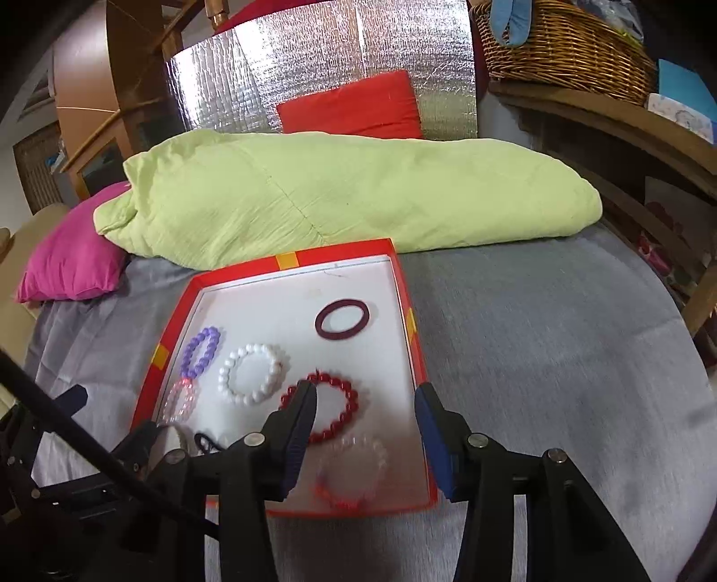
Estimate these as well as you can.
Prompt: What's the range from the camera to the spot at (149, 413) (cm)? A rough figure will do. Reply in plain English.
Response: The estimated depth of the spot at (149, 413) from the camera is 21 centimeters.

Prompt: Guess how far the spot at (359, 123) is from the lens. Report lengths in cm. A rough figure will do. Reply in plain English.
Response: Seen from the camera, the spot at (359, 123) lies at a depth of 64 centimeters.

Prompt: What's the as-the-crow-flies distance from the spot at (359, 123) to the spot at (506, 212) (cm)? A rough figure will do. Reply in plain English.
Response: In the real scene, the spot at (359, 123) and the spot at (506, 212) are separated by 58 centimeters, point to point.

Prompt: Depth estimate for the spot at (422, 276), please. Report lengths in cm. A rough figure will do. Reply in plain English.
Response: The spot at (422, 276) sits 30 centimeters from the camera.

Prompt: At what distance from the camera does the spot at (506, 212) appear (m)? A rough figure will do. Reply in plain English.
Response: From where the picture was taken, the spot at (506, 212) is about 0.29 meters away.

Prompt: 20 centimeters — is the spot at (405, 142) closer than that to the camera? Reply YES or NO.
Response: NO

